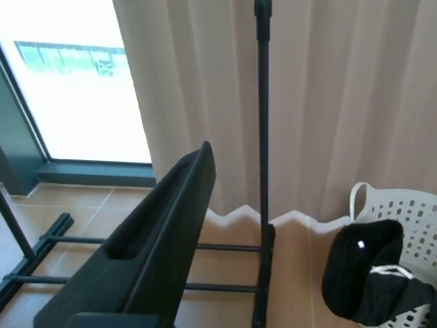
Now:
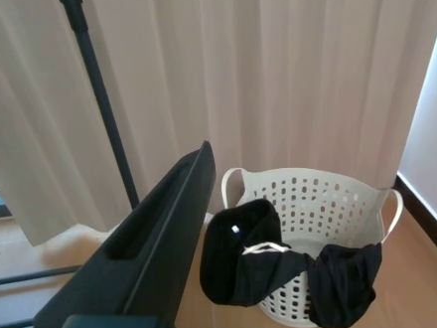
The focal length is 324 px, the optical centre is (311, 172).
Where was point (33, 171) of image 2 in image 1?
[178, 154]
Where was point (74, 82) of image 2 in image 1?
[229, 81]
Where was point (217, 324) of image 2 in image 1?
out of view
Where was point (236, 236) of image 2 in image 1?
[361, 251]
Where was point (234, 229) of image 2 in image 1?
[360, 244]
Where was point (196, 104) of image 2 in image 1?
[327, 114]
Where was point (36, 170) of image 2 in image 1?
[181, 153]
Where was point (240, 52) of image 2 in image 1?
[381, 69]
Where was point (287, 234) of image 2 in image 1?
hidden
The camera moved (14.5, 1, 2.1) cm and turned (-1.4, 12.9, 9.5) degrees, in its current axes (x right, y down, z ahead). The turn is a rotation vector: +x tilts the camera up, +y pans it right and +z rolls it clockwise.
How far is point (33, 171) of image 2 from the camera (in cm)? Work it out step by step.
Match in image 1: (178, 154)
Lens distortion: too large to triangulate
Depth by eye ≈ 96.5 cm
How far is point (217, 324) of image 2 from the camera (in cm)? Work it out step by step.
Match in image 1: out of view, so can't triangulate
Depth by eye ≈ 91.9 cm
